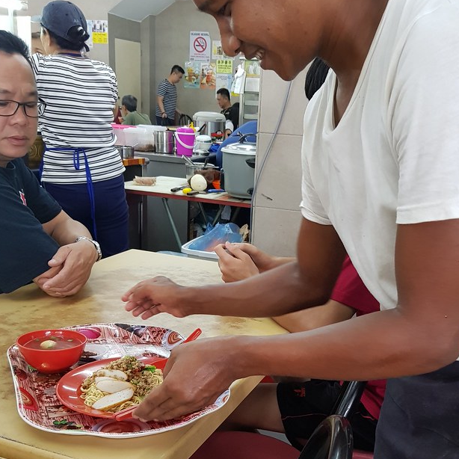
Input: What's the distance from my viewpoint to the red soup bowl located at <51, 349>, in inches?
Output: Approximately 49.7 in.
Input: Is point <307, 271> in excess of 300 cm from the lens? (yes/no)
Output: no
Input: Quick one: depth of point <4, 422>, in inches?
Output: Point <4, 422> sits about 45.3 in away.
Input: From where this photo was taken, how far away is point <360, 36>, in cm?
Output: It's roughly 102.6 cm from the lens.
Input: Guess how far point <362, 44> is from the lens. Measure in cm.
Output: Roughly 102.9 cm from the viewpoint.
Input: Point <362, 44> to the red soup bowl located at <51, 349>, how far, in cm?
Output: It's about 68.2 cm.
